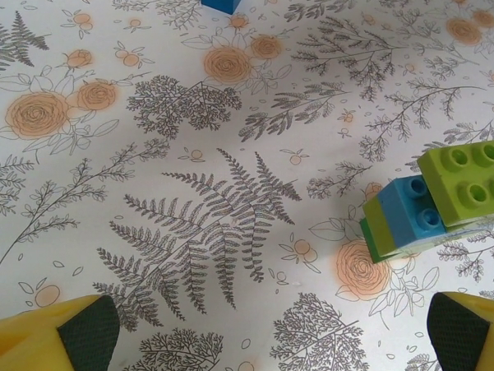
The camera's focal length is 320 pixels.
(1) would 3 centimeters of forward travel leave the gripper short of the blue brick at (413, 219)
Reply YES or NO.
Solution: YES
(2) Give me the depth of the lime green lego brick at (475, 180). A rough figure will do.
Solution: 13 centimeters
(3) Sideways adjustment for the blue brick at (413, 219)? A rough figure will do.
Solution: 7 centimeters to the right
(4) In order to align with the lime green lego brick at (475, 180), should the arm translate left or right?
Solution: right
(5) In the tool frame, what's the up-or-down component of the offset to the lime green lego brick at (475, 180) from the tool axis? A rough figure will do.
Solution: 2 centimeters up
